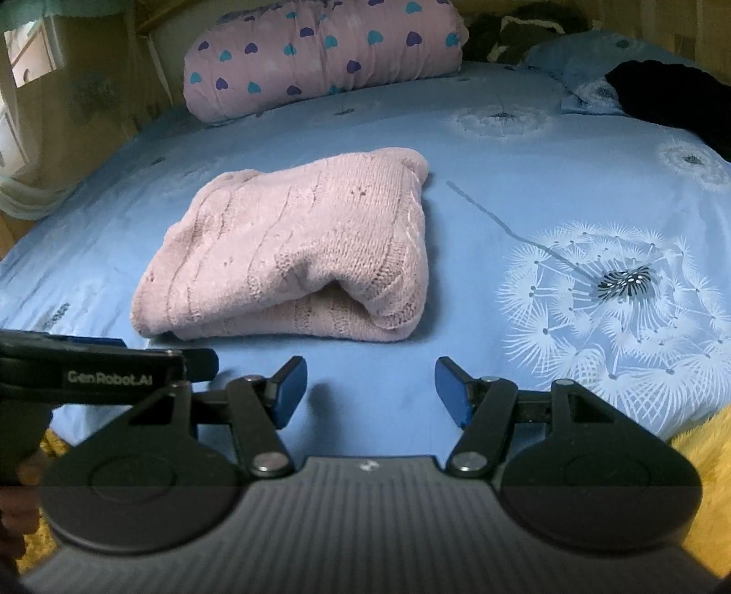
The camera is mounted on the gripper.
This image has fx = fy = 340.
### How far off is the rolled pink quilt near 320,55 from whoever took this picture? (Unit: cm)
Roughly 76.7 cm from the viewpoint.

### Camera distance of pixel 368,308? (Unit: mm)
About 178 mm.

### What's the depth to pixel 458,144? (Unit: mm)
It's roughly 405 mm from the lens.

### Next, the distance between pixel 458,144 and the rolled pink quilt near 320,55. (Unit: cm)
Estimated: 62.1 cm.

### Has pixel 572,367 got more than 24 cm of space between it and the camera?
no

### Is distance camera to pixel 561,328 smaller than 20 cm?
yes

